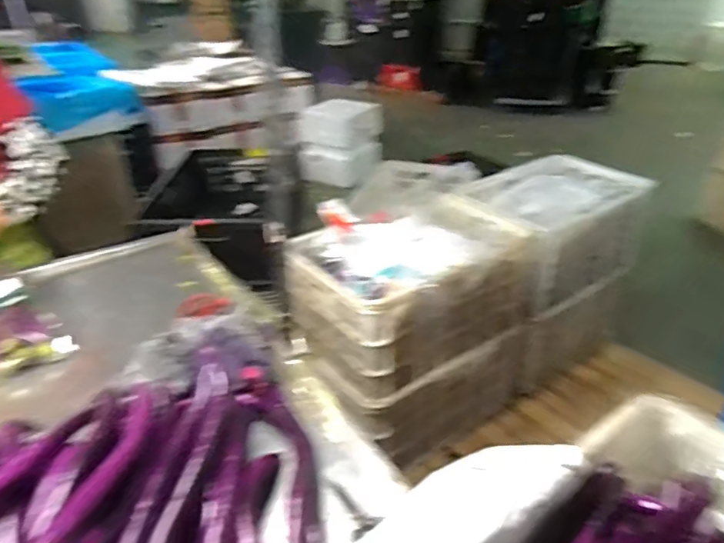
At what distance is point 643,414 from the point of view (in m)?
0.719

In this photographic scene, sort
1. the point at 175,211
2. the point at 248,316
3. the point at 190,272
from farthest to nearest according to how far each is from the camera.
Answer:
the point at 175,211 > the point at 190,272 > the point at 248,316

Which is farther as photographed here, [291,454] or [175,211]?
[175,211]

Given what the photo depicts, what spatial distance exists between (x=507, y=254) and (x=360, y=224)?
0.419m

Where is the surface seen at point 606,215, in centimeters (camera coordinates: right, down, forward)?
(81.2, -18.4, 174.2)

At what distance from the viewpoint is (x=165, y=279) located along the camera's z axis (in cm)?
136.6

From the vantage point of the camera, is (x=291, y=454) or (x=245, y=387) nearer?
(x=291, y=454)

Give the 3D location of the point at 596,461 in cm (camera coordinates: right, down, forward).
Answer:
(29.3, 23.6, 64.4)

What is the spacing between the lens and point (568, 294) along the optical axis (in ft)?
5.761

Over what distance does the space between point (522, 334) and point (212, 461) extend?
118.4 cm

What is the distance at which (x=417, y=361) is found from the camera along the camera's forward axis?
1.389 metres

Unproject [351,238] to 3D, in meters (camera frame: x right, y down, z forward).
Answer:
(-0.022, -0.086, 1.464)

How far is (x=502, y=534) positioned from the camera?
55.9 cm

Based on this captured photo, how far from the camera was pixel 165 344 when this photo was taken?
91.3 centimetres

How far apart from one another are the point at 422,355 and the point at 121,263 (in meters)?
0.756

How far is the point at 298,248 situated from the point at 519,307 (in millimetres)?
679

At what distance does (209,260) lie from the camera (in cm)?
140.7

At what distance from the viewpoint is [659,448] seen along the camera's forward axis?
720mm

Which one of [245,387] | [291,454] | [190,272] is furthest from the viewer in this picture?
[190,272]

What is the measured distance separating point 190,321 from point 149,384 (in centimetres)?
20.2

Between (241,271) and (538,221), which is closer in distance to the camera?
(241,271)

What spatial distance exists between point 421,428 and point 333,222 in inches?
24.74

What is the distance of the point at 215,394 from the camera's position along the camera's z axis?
772 mm
